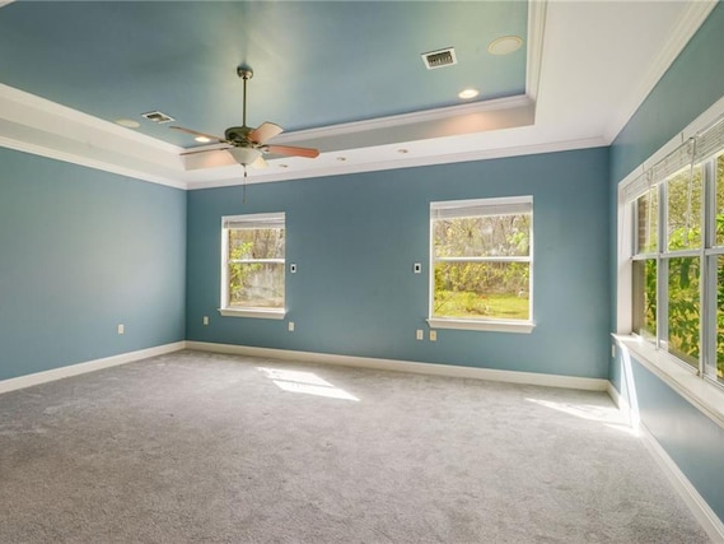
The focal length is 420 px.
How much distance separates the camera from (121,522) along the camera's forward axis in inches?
80.5

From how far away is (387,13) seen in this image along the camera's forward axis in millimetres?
2537

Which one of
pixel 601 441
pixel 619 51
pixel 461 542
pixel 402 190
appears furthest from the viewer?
pixel 402 190

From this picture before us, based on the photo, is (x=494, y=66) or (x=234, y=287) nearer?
(x=494, y=66)

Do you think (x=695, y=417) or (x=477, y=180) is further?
(x=477, y=180)

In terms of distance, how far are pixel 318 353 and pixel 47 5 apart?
13.7 ft

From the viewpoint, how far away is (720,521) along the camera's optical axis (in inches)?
77.2

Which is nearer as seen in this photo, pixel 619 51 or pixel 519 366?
pixel 619 51

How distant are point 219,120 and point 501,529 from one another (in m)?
4.13

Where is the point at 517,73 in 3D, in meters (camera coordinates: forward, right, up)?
(3.29, 1.20, 1.53)

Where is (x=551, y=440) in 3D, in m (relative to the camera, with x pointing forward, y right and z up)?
(3.06, 1.36, -1.21)

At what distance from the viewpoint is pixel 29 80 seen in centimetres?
336

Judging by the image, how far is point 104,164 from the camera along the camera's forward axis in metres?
5.02

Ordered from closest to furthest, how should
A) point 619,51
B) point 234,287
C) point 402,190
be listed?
1. point 619,51
2. point 402,190
3. point 234,287

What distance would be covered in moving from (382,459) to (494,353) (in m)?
2.31

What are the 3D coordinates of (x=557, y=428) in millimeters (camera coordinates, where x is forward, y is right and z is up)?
(3267, 1498, -1198)

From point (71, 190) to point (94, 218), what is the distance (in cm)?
40

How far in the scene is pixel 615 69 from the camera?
278cm

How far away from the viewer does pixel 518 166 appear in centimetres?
451

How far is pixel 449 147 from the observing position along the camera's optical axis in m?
4.39

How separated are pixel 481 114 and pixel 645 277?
77.8 inches

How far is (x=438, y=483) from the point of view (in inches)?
96.2

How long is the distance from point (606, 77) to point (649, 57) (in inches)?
11.2
